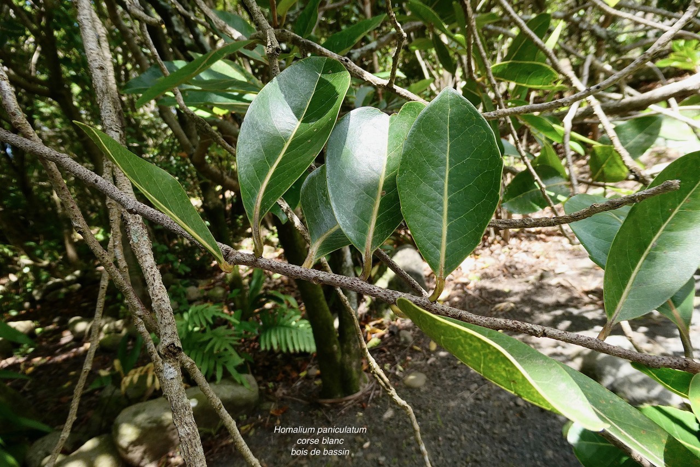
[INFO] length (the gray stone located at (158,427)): 0.43 metres
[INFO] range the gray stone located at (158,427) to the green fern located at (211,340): 0.32 metres
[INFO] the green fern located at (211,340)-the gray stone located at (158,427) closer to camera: the gray stone
